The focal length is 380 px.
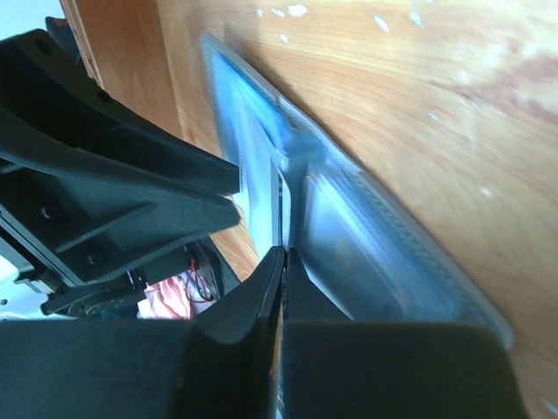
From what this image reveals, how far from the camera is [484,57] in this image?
67 mm

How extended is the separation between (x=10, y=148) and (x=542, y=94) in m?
0.165

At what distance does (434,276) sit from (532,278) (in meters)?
0.023

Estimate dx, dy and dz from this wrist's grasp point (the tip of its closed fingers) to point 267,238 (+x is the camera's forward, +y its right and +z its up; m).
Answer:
(0.027, -0.007, 0.005)

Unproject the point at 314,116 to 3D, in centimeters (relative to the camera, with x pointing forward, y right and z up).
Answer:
(12.7, 1.2, 3.2)

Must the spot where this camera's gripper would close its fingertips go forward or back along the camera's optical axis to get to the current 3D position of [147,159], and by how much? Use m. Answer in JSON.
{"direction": "forward", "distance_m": 0.041}

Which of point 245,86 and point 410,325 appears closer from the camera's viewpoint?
point 410,325

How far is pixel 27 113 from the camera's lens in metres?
0.176

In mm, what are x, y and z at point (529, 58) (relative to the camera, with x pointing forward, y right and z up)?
(60, 42, 25)

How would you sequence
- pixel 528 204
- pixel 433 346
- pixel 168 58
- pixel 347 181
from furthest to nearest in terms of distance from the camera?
pixel 168 58, pixel 347 181, pixel 528 204, pixel 433 346

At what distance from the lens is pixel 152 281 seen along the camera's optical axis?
42.2cm

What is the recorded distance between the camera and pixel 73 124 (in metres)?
0.184

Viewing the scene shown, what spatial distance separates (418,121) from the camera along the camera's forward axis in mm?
86

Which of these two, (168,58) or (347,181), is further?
(168,58)

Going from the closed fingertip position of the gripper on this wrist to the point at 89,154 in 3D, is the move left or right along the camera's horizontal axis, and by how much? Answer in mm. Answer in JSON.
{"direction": "left", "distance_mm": 80}

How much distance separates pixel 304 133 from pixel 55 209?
117 millimetres

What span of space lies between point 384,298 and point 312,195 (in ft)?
0.140

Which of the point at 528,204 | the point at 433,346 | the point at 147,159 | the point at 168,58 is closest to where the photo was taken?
the point at 433,346

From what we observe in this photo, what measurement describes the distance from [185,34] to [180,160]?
88 mm

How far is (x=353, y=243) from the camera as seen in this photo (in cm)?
11.3

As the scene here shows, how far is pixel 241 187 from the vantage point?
19.3cm

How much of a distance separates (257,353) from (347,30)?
8.2 cm

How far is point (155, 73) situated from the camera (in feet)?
0.949

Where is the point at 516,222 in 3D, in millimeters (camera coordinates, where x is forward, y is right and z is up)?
(72, 47, -3)

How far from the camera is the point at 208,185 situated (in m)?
0.195

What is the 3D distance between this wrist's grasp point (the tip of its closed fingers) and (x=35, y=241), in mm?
107

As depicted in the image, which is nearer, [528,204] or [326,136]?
[528,204]
